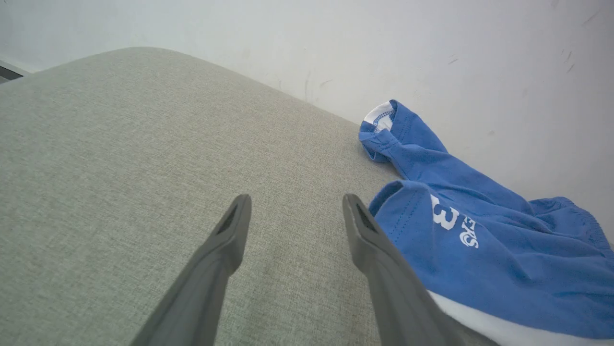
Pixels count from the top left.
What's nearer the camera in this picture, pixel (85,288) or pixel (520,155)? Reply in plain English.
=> pixel (85,288)
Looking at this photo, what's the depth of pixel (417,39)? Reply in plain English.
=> I'd say 41.0 cm.
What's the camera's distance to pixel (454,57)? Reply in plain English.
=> Close to 41.2 cm.
